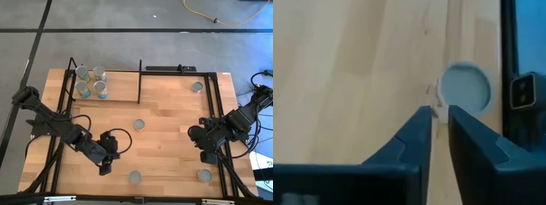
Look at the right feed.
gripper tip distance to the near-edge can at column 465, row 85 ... 17.1 centimetres
